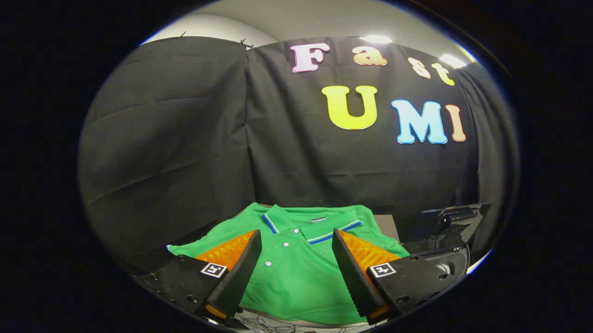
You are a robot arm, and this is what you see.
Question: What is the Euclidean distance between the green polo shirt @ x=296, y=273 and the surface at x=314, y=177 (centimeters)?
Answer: 74 cm

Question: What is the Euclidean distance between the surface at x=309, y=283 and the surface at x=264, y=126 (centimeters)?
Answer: 85 cm

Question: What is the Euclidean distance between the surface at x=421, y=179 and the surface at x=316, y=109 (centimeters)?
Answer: 80 cm

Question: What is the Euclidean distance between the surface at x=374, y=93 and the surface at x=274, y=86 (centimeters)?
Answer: 61 cm

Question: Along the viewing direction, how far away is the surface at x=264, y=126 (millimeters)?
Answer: 820 mm

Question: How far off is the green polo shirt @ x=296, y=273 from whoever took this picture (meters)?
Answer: 0.17 m

